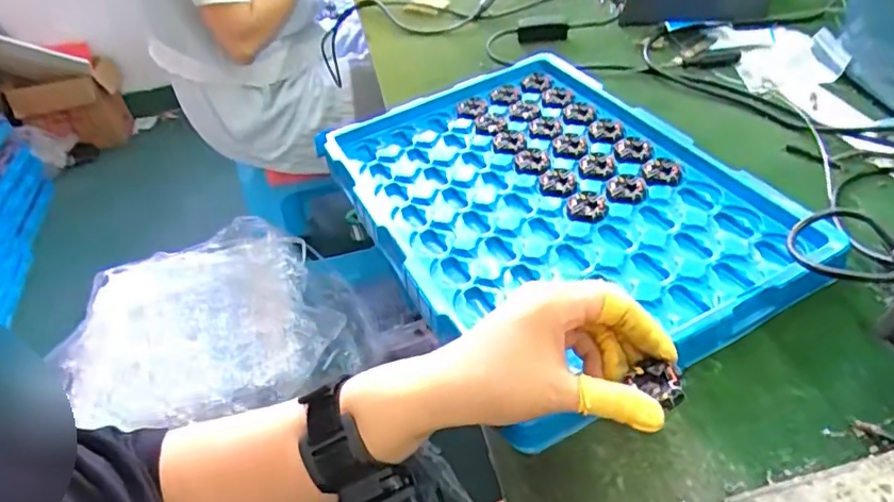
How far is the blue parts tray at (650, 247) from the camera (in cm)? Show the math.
Opposite edges: (357, 210), (808, 210)
Actual size ≈ 37.4 cm
Size in pixels = 808 - 357 = 451 px
Focal length ≈ 600 px
Depth = focal length × actual size / size in pixels = 600 × 37.4 / 451 = 49.8 cm
